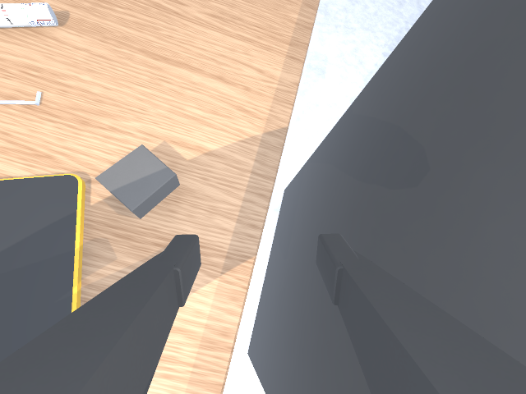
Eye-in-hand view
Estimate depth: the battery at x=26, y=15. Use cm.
22.1

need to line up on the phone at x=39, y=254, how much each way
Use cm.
left 15.8 / down 3.4

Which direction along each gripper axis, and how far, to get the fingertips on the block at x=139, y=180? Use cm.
left 9.4 / up 1.3 / forward 8.4

